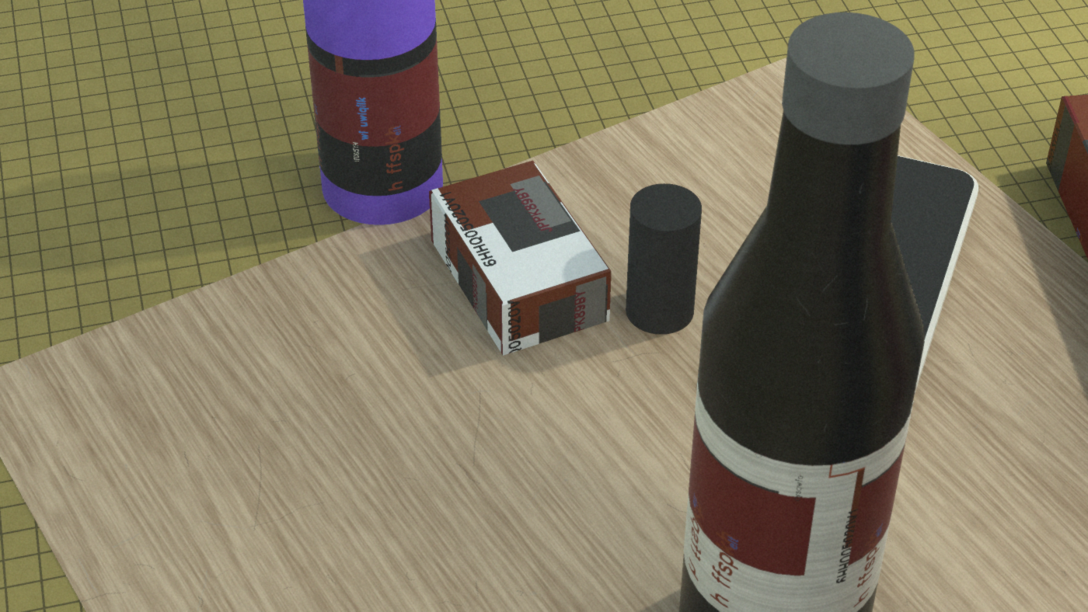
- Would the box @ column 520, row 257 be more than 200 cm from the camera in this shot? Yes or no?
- no
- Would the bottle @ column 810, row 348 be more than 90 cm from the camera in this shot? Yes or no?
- no
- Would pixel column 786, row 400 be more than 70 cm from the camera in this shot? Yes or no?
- no
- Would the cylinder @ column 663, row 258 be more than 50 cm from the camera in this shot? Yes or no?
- yes
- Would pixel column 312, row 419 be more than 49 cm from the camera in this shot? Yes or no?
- yes
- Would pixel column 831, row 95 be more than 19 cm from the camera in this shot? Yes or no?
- yes
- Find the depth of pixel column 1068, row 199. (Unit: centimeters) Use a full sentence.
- Seen from the camera, pixel column 1068, row 199 lies at a depth of 77.2 cm.
